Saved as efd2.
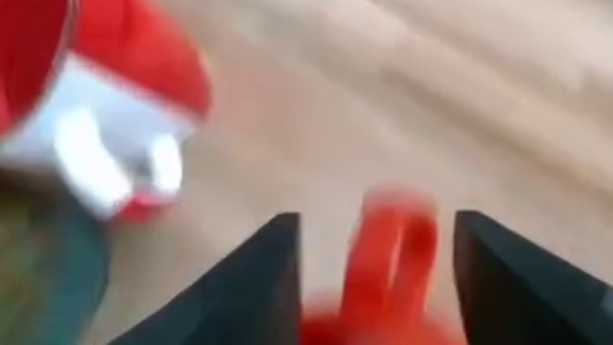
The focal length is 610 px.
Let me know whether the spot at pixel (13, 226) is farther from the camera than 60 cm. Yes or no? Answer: no
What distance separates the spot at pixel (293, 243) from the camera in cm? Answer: 9.3 cm
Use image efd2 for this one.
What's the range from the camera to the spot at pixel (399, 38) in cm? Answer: 40.6 cm
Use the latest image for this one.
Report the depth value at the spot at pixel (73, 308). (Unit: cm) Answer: 26.5 cm
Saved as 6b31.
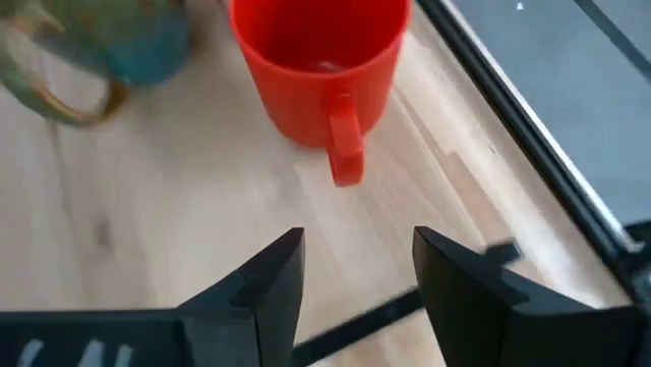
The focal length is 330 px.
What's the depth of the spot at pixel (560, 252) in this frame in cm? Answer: 34.4 cm
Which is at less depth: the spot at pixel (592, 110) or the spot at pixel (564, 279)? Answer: the spot at pixel (564, 279)
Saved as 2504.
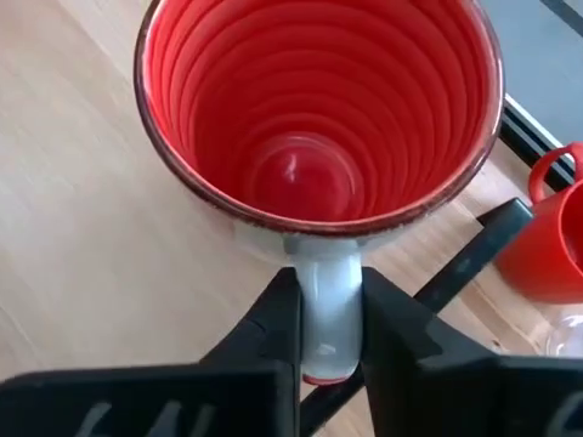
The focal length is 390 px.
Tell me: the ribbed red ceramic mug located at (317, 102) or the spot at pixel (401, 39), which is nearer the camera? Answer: the spot at pixel (401, 39)
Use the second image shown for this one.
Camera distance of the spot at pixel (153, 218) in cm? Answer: 36.2 cm
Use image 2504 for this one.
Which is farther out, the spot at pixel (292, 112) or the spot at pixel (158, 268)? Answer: the spot at pixel (158, 268)
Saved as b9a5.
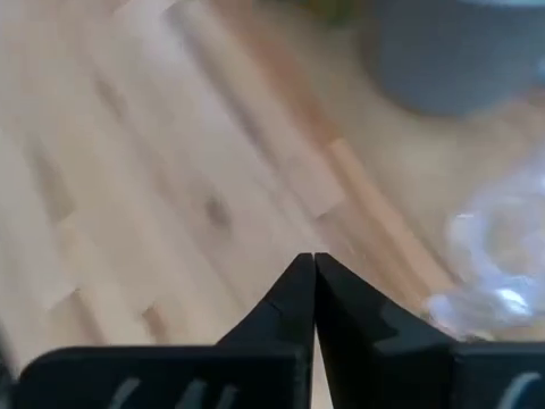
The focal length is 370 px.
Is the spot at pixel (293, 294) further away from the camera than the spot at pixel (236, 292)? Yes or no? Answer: no
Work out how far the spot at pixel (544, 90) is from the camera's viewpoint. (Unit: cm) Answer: 31.1 cm
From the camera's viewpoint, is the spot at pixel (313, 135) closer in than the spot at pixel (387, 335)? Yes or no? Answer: no
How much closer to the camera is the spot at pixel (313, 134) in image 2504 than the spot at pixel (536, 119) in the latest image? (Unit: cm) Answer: 16.1 cm
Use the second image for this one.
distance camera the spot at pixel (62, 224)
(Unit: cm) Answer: 36.1 cm
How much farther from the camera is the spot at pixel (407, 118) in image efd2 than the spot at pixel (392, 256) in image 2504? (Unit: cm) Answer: 21.1 cm
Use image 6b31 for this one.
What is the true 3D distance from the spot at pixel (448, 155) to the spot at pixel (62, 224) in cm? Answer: 44.0 cm
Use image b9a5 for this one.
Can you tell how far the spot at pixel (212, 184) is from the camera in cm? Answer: 35.4 cm
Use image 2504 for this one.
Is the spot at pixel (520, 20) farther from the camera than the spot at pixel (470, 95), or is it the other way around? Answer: the spot at pixel (520, 20)
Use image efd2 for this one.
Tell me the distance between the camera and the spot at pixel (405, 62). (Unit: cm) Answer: 40.3 cm
